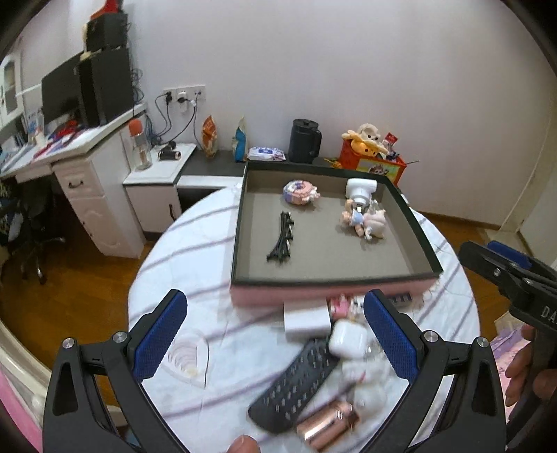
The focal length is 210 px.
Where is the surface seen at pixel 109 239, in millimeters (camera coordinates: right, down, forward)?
(-897, 57, 928)

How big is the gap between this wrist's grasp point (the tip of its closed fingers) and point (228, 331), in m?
0.127

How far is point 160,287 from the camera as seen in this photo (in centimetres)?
24.1

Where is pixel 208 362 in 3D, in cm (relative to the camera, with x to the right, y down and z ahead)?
(-6.8, 14.1, 18.8)

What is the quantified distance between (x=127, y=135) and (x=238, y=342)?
1.046 meters

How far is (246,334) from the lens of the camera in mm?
217

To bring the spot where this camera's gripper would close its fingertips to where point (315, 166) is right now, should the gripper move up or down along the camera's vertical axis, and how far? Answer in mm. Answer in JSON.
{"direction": "up", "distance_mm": 148}

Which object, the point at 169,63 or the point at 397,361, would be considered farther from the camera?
the point at 169,63

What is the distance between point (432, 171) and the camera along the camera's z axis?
1.220 m

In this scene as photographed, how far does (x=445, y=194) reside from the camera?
135.4 centimetres

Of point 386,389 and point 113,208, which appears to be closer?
point 386,389

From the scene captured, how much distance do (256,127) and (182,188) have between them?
51.5 cm

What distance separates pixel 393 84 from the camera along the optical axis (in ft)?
2.751

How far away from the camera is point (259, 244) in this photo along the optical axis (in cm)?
30.6

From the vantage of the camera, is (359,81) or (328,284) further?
(359,81)

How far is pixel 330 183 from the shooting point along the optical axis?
1.278 ft

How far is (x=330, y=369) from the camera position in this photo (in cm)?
18.6

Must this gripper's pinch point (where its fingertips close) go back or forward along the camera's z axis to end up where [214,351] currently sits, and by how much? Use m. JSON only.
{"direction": "forward", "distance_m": 0.067}

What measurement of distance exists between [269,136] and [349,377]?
1.162 meters

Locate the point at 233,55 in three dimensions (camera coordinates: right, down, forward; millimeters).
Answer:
(-194, -844, 782)

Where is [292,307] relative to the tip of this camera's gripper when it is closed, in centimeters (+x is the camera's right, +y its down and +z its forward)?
(2.2, 5.2, 9.6)

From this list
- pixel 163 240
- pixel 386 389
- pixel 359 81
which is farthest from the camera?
pixel 359 81

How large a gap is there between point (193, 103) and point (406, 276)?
116.8 centimetres

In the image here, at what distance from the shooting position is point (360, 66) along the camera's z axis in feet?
2.602

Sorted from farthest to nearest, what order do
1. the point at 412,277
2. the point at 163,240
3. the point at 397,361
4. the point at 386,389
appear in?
the point at 163,240
the point at 412,277
the point at 386,389
the point at 397,361

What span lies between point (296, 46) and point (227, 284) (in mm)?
1078

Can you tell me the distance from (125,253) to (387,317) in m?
1.306
